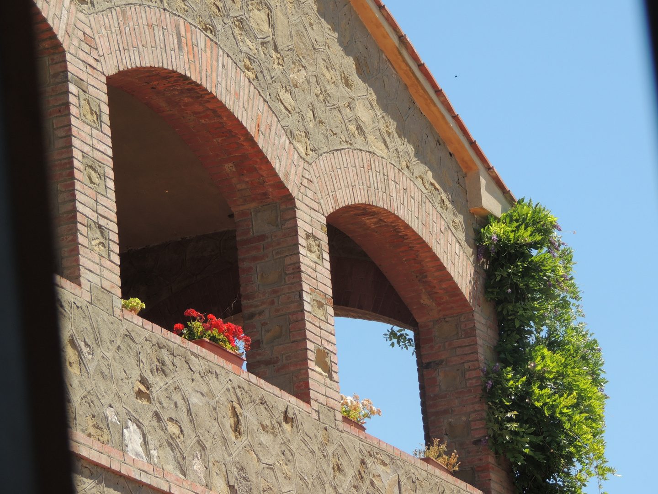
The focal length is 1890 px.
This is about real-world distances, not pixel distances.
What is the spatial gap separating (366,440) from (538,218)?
274 inches

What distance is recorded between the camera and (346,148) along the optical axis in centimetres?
1670

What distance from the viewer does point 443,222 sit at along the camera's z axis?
1964 cm

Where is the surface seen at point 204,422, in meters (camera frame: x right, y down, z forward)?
(-0.75, 1.07, 11.50)

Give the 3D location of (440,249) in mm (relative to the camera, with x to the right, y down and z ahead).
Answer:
(1138, 21, 19297)

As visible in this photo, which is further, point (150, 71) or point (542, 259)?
point (542, 259)

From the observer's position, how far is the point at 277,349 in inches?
571

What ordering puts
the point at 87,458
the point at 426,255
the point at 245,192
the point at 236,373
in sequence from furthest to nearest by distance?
the point at 426,255, the point at 245,192, the point at 236,373, the point at 87,458

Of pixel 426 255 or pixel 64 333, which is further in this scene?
pixel 426 255

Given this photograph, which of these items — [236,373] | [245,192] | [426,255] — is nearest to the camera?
[236,373]

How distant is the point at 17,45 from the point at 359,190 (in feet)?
27.8

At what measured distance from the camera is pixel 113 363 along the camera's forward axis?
33.6ft

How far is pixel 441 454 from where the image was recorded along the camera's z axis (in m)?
18.8

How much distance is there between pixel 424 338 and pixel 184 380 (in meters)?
9.21

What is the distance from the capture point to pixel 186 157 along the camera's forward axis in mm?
18625

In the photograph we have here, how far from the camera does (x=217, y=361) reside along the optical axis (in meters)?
12.2

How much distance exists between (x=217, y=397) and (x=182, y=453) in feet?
3.34

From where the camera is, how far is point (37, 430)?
5445 mm

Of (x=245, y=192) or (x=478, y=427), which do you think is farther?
(x=478, y=427)

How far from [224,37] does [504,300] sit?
7.59 meters

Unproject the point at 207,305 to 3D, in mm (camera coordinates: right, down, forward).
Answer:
(-1404, 677, 21844)

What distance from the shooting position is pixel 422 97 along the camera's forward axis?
19781 millimetres

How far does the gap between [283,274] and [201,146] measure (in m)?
1.20
